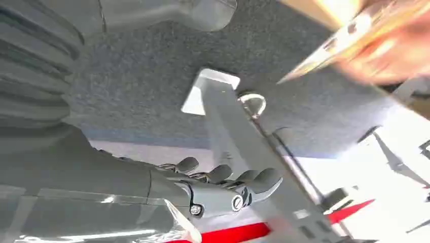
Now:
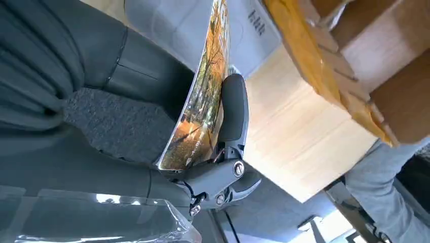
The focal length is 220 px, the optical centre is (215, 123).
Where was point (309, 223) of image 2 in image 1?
[372, 135]
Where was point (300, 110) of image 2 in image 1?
out of view
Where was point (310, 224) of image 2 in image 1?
[374, 136]
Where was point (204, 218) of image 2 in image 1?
[251, 131]
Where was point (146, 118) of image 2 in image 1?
[164, 42]
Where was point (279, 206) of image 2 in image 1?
[334, 121]
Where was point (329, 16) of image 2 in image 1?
out of view
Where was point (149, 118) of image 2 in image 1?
[168, 41]
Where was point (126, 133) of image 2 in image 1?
[151, 65]
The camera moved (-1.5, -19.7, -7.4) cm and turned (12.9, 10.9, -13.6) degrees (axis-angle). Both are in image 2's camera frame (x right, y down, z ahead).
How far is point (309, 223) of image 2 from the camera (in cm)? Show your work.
In image 1: (372, 135)
Lens distortion: small
With the camera's turn undone = (372, 135) rotated by (-12.9, -10.9, 13.6) degrees = (310, 212)
Shift in y = 212 − 223 = -11 px
Pixels from centre = 212 − 123 = 89 px
Depth = (focal length × move down − pixels from centre × move ahead) ÷ shift = (220 × (-19.7) − 89 × (-7.4)) ÷ (-11) = (-4334 − (-658.6)) ÷ (-11) = -3675.4 ÷ (-11) = 334.1 cm
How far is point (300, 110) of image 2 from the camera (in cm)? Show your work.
In image 1: out of view, so can't triangulate
Depth ≈ 32.7 cm
